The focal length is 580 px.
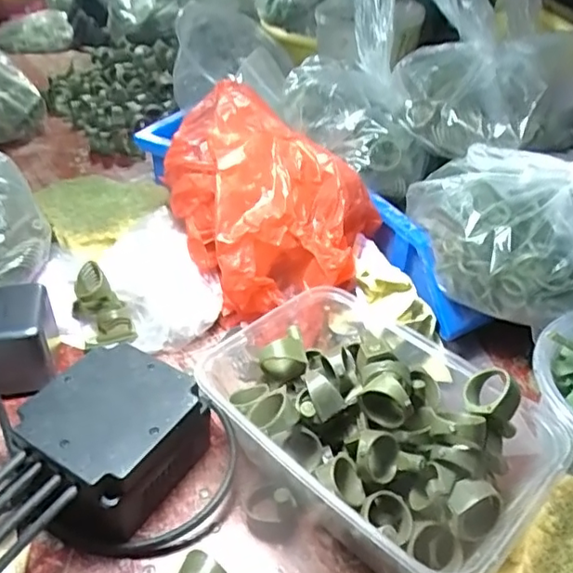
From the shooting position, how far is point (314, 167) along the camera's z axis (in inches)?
14.57

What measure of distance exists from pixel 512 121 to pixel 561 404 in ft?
0.607

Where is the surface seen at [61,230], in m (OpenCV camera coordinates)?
(-0.168, -0.042, 0.426)

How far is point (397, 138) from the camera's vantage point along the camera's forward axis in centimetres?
40.1

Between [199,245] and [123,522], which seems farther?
[199,245]

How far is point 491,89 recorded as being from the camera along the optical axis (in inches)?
15.74

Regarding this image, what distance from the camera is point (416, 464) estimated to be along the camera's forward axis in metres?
0.279

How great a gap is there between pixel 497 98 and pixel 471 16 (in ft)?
0.189

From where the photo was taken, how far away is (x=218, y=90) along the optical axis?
39.8cm

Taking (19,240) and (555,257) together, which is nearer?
(555,257)

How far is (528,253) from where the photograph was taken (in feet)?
1.078

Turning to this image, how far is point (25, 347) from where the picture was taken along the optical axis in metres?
0.343

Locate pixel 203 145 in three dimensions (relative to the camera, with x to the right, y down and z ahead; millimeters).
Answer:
(-58, -98, 401)

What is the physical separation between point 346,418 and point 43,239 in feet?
0.782

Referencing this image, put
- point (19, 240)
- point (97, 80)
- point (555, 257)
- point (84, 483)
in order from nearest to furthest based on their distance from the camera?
point (84, 483), point (555, 257), point (19, 240), point (97, 80)

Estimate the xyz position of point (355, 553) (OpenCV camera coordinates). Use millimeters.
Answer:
(34, 134, 289)

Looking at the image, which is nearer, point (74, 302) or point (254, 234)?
point (254, 234)

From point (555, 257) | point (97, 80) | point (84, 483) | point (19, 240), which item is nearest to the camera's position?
point (84, 483)

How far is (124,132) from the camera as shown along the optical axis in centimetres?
62.8

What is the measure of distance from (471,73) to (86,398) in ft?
1.094

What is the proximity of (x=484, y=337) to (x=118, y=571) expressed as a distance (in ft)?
0.876

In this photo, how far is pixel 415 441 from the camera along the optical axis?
0.284 metres
